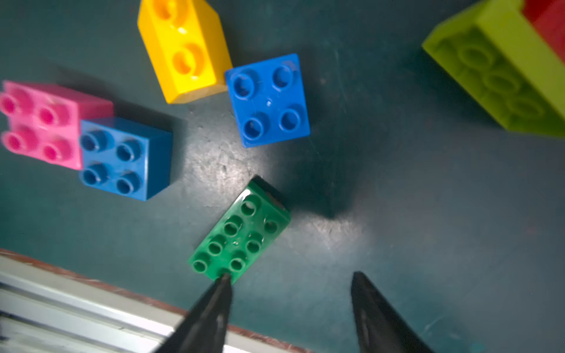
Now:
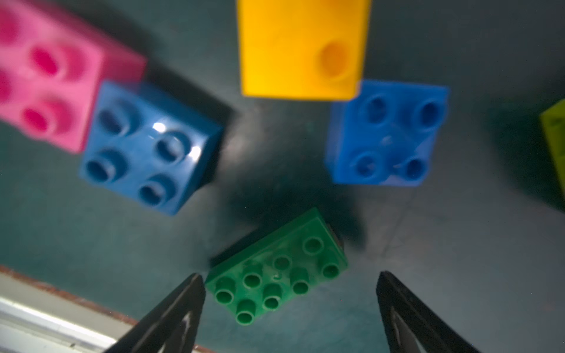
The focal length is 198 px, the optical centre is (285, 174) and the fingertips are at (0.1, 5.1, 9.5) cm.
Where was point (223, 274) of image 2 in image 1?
[198, 248]
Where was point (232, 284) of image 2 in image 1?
[206, 255]
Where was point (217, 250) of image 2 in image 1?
[199, 229]
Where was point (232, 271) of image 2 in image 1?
[203, 244]
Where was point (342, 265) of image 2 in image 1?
[283, 221]
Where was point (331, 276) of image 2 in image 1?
[273, 231]
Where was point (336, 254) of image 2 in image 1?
[271, 213]
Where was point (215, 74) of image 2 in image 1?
[156, 98]
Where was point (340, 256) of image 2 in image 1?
[277, 213]
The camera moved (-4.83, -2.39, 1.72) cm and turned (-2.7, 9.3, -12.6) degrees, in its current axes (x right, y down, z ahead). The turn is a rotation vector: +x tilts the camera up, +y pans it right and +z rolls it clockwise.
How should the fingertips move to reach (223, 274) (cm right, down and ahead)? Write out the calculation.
In image 1: (198, 248)
Lens distortion: small
With the camera's turn undone = (198, 248) rotated by (2.7, -9.3, 12.6) degrees = (143, 218)
Shift in x = 143 - 223 = -80 px
Pixels from centre = 143 - 285 = -142 px
Depth = (focal length · move right - pixels from centre · move ahead) / shift = (198 · (-4.83) - (-142) · 1.72) / (-80) = (-956.34 - (-244.24)) / (-80) = -712.1 / (-80) = 8.9 cm
Right of the camera ≈ -2.8 cm
Down from the camera ≈ 4.2 cm
Offset = (right, down, depth) - fingertips = (-2.8, 4.2, 8.9) - (0.1, 5.1, 9.5) = (-2.9, -0.9, -0.6) cm
Would the fingertips close on that exact spot? maybe
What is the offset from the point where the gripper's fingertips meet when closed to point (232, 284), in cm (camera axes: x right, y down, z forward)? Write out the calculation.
In image 1: (206, 255)
Lens distortion: small
With the camera's turn undone = (206, 255) rotated by (2.7, -9.3, 12.6) degrees = (151, 227)
Shift in x = 151 - 232 = -81 px
Pixels from centre = 151 - 285 = -134 px
Depth = (focal length · move right - pixels from centre · move ahead) / shift = (198 · (-4.83) - (-134) · 1.72) / (-81) = (-956.34 - (-230.48)) / (-81) = -725.86 / (-81) = 9.0 cm
Right of the camera ≈ -2.4 cm
Down from the camera ≈ 4.6 cm
Offset = (right, down, depth) - fingertips = (-2.4, 4.6, 9.0) - (0.1, 5.1, 9.5) = (-2.5, -0.5, -0.5) cm
Would the fingertips close on that exact spot? maybe
